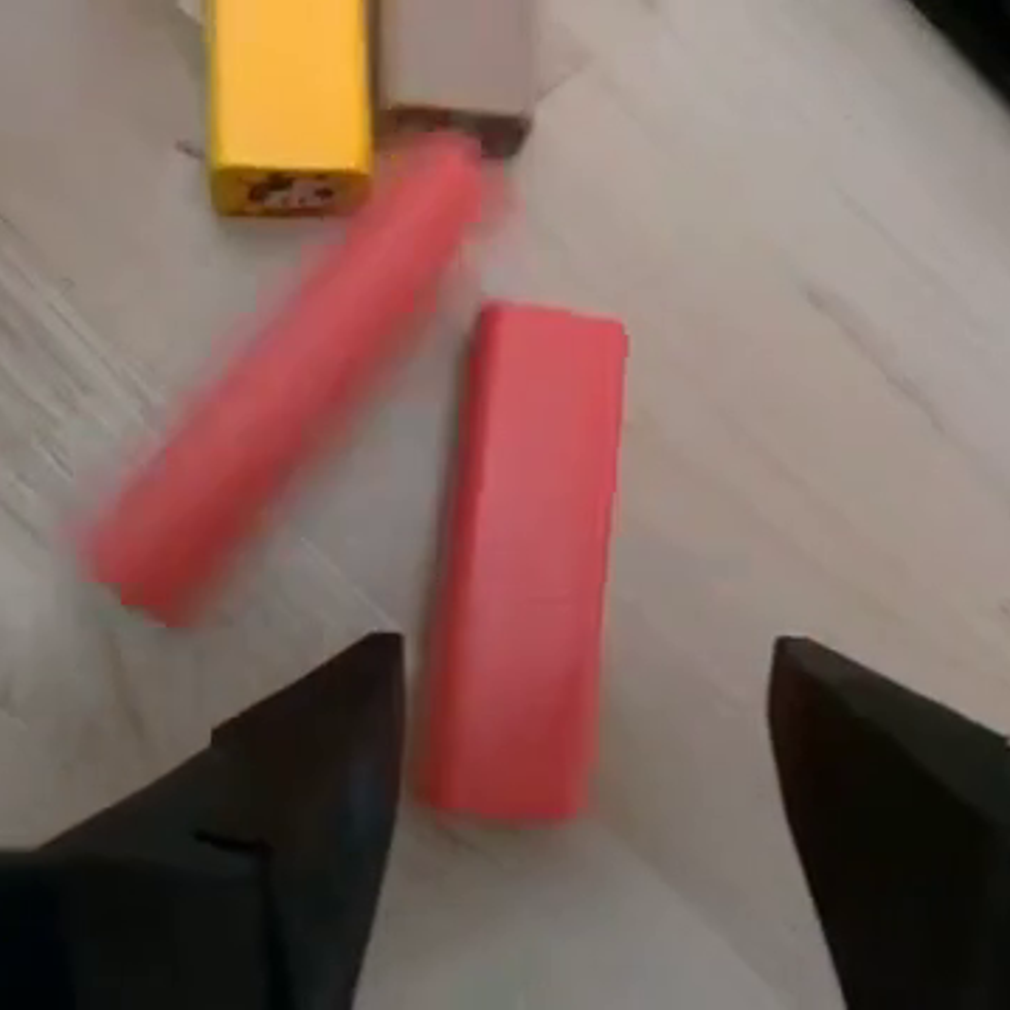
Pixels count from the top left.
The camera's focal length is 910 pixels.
Query: If the image's left-right axis were reversed, which side of the red block at (516, 634) would the yellow block at (291, 150) be on: left or right?
Result: right
Query: To keep a tool well away from the yellow block at (291, 150), on which side of the red block at (516, 634) should it wait, right or left in the image?
Result: right
Query: In OpenGL-style texture coordinates with v = 0 at the bottom of the image, which has the greater v, the red block at (516, 634) or the yellow block at (291, 150)?
Result: the yellow block
